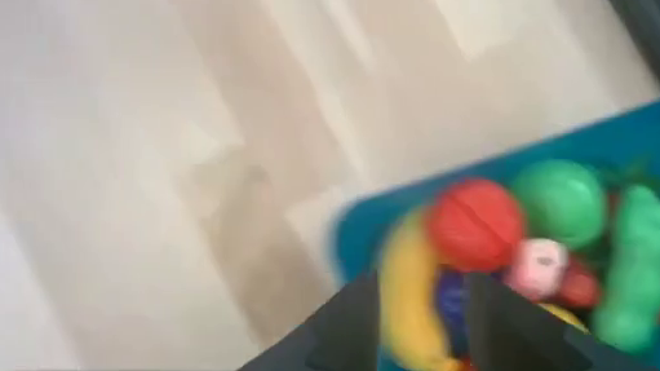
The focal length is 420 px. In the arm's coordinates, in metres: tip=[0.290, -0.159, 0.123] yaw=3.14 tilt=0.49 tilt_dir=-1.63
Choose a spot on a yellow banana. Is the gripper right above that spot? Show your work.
Yellow banana: at (415, 336)
Spot straight below the gripper: (401, 287)
Error right in the image ≈ 0.007 m
Error up in the image ≈ -0.025 m
Image right, in the arm's axes = (cos(yaw), sin(yaw)) = (cos(3.14), sin(3.14)) = (-1.000, 0.002)
Image up, in the arm's axes = (-sin(yaw), cos(yaw)) = (-0.002, -1.000)
Move = error right × image right + error up × image up = 0.007 × (-1.000, 0.002) + (-0.025) × (-0.002, -1.000) = (-0.007, 0.025) m
Goal = tip + move = (0.290, -0.159) + (-0.007, 0.025) = (0.283, -0.134) m
Length of the move = √((-0.007)² + 0.025²) = 0.026 m
Lined up (within 0.02 m)? 0.026 ≥ 0.02, so no
